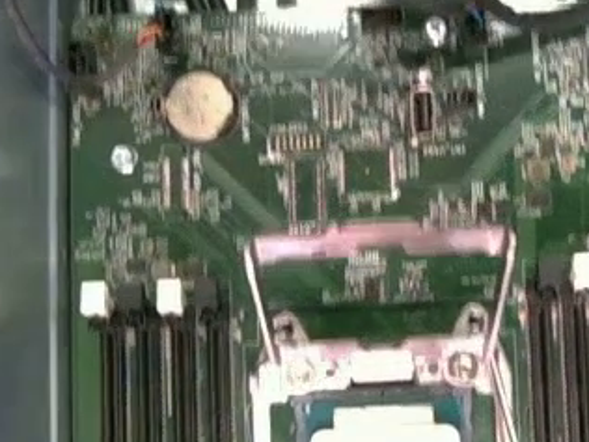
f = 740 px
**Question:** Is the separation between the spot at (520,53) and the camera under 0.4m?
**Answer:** Yep.

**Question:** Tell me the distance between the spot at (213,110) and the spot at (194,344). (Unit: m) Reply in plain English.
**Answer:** The distance separating the spot at (213,110) and the spot at (194,344) is roughly 0.068m.

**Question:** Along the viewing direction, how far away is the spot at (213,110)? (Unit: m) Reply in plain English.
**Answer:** By my estimate, the spot at (213,110) is 0.221m from the camera.

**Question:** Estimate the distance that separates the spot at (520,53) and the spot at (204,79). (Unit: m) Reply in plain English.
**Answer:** From the spot at (520,53) to the spot at (204,79) it is 0.096m.

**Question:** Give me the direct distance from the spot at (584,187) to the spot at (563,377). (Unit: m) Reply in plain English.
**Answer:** The spot at (584,187) and the spot at (563,377) are 0.057m apart.

